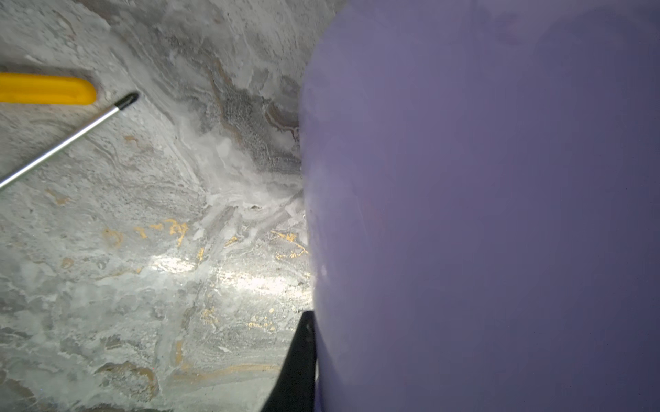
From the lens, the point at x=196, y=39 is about 16.1 cm away.
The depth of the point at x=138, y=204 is 16.8 cm.
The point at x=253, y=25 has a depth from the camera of 17.1 cm.
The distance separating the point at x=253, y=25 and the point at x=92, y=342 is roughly 25.8 cm.
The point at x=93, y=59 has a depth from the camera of 14.4 cm.
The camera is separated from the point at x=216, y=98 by 17.2 cm.
